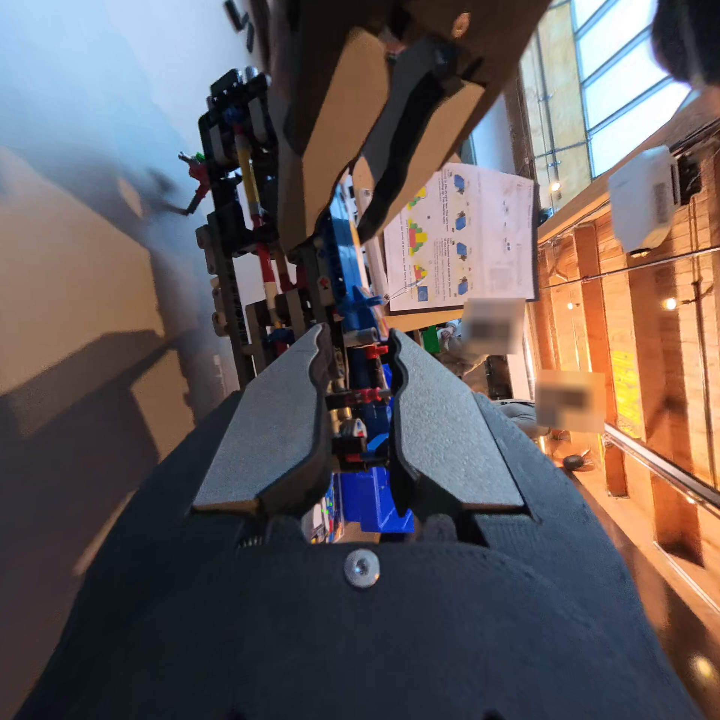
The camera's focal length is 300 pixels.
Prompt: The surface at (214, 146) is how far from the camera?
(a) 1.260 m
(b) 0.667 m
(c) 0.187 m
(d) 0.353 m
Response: c

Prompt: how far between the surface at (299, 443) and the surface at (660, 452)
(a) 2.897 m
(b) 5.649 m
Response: b

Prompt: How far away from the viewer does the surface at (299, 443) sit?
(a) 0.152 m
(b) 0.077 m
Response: b

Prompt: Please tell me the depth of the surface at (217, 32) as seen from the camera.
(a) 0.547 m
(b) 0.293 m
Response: b

